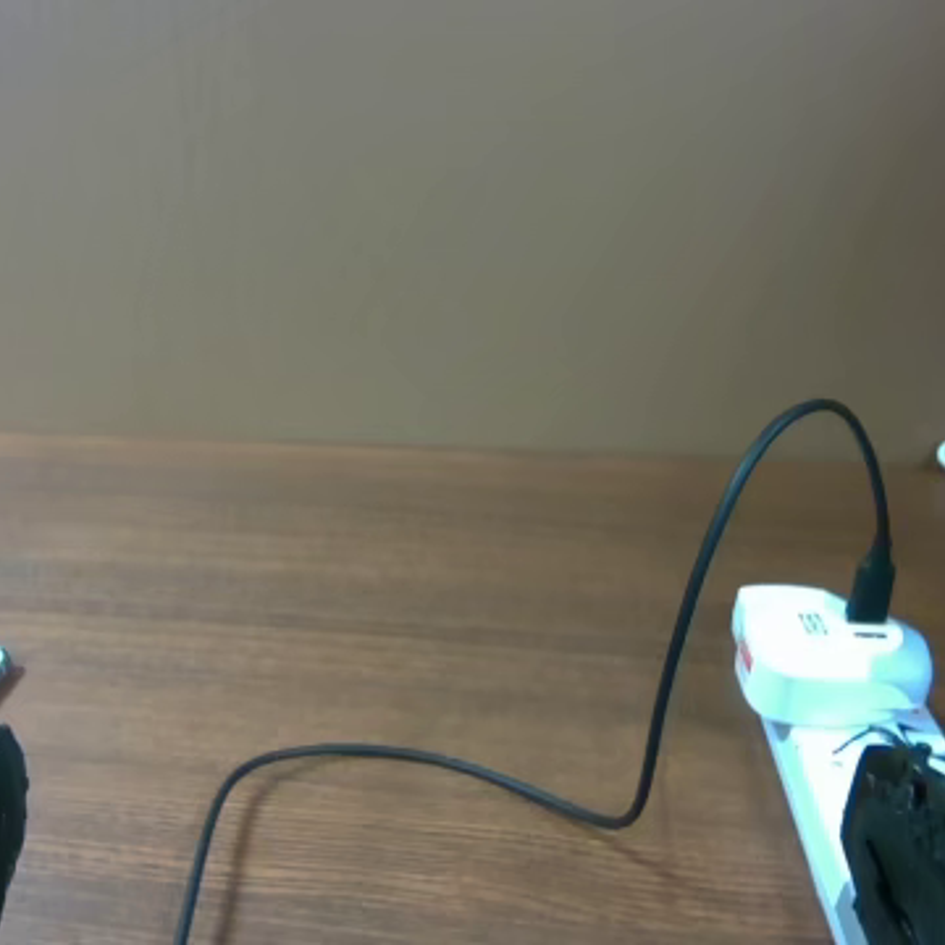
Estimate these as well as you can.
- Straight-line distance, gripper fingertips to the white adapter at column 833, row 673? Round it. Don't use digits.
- twenty-eight centimetres
